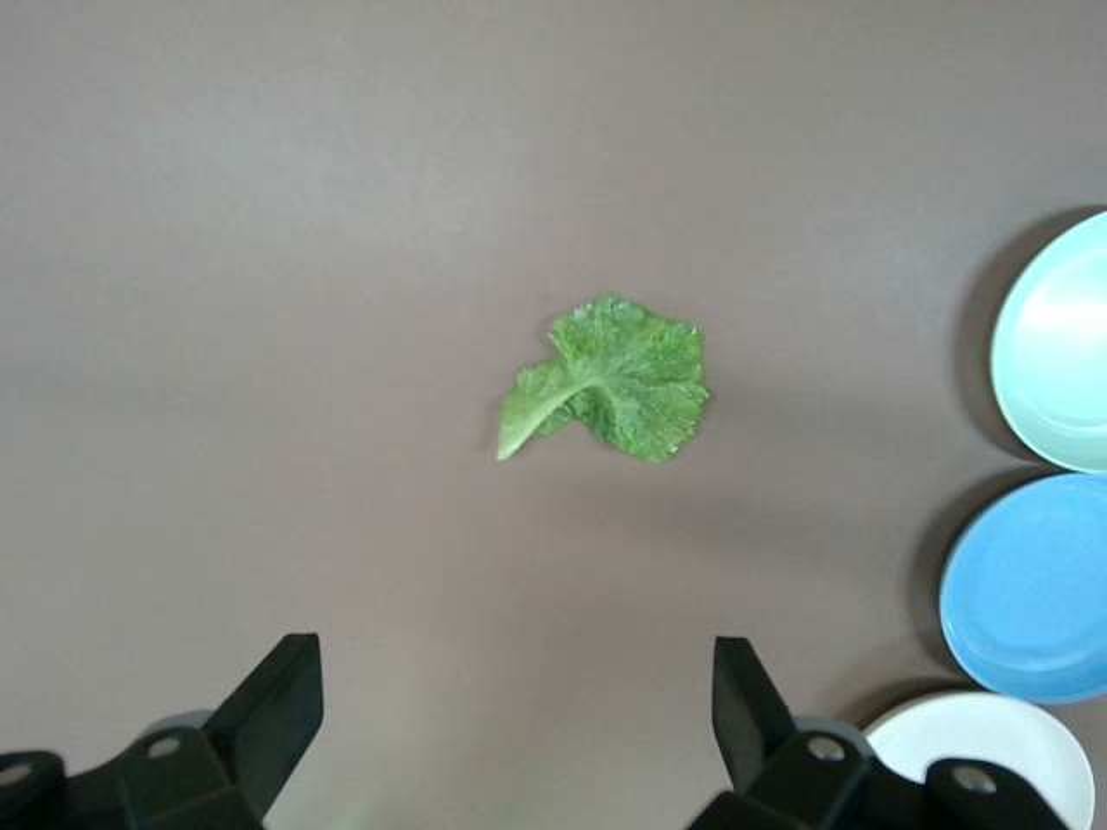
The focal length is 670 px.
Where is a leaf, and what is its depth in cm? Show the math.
Position in the image: (625, 376)
Opposite edges: (517, 376), (703, 378)
Size in pixels = √((703 − 517)² + (378 − 376)²) = 186 px
Real size ≈ 14.3 cm
Depth = focal length × real size / size in pixels = 670 × 14.3 / 186 = 51.5 cm
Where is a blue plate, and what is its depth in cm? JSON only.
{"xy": [1024, 580], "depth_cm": 54.8}
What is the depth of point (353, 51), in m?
0.471
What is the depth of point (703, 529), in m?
0.548
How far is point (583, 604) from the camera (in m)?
0.561
